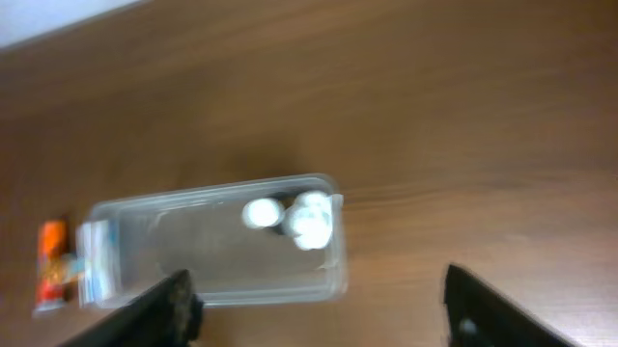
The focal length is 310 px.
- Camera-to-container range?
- around 48.8 cm
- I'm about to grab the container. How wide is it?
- around 17.3 cm
